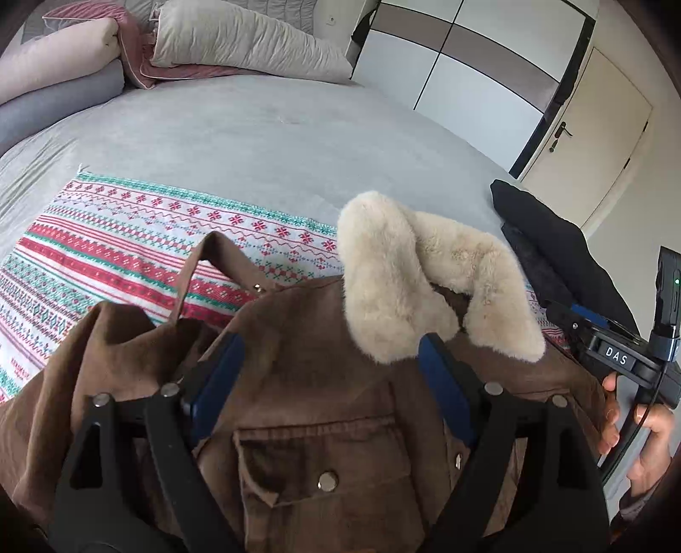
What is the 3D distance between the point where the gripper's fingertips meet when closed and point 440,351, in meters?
0.06

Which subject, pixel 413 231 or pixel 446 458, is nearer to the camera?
pixel 446 458

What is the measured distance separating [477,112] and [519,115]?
0.34 meters

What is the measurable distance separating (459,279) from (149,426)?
11.53 inches

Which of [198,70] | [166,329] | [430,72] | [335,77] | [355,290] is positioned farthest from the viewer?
[430,72]

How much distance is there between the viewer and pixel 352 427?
169mm

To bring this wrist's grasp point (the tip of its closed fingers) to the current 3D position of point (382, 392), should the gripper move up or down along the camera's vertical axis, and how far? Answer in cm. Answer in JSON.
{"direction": "down", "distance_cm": 6.4}

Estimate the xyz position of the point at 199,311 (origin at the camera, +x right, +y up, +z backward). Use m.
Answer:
(-0.115, -0.035, -0.205)

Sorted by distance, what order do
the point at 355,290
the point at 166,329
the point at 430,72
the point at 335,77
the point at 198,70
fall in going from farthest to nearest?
the point at 430,72 > the point at 335,77 > the point at 198,70 > the point at 355,290 > the point at 166,329

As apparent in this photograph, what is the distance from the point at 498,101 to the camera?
50.96 inches

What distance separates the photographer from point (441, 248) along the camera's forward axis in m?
0.27

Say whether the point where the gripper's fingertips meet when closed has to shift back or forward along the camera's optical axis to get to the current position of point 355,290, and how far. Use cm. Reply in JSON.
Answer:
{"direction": "forward", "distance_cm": 8.8}

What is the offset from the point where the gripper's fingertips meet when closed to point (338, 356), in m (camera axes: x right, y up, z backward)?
(0.005, -0.030, -0.062)

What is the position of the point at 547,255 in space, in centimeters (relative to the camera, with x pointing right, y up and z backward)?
(45.1, 3.2, -40.9)

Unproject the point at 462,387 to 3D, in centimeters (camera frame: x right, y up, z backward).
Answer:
(4.7, -4.2, -7.9)

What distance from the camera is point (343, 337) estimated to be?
0.661 feet

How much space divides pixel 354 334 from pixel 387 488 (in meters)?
0.13

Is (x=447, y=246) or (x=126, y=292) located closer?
(x=126, y=292)

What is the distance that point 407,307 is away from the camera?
0.711 feet

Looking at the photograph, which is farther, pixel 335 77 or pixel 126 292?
pixel 335 77

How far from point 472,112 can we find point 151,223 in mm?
2091

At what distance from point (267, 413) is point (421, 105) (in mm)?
2235

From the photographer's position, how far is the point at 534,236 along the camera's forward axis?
1.411ft

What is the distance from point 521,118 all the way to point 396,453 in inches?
82.27

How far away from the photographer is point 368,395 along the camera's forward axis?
0.614ft

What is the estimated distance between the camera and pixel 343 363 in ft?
0.63

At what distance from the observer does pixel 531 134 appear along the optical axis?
1263 millimetres
